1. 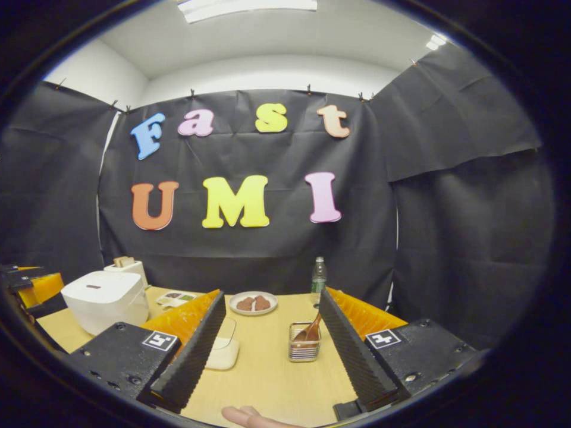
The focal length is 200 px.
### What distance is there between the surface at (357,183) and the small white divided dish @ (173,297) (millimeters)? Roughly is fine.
1180 mm

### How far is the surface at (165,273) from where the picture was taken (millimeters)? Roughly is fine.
858 mm

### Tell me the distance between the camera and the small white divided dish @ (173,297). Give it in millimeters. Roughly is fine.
679 mm

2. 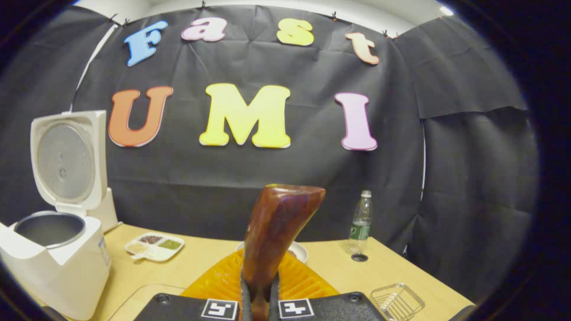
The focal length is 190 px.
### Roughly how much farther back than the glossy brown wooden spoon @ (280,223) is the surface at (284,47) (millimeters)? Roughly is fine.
722 mm

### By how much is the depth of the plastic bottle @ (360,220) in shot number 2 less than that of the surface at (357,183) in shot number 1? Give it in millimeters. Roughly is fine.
531 mm

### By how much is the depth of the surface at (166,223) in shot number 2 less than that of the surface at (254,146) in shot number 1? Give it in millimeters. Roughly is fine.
434 mm

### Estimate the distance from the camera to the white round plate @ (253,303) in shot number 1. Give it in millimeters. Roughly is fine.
717 mm

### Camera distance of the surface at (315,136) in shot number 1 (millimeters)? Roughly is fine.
1075 mm

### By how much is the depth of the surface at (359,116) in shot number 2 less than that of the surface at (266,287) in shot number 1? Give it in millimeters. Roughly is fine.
140 mm

